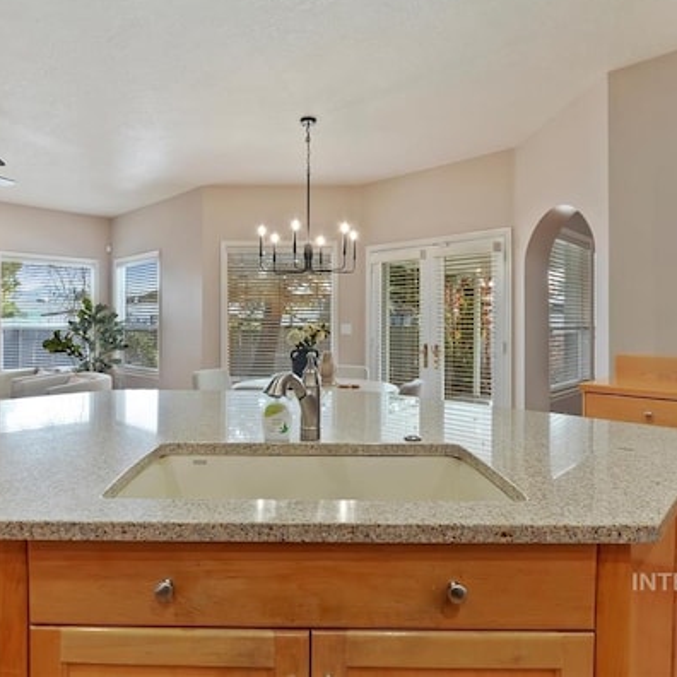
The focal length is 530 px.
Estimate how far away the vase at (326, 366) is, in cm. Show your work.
Edge pixels: (325, 351), (328, 386)
Real span ≈ 26.1 cm
Apparent span = √((328 − 325)² + (386 − 351)²) = 35 px
Distance from the camera = focal length × real span / apparent span = 530 × 26.1 / 35 = 395.2 cm
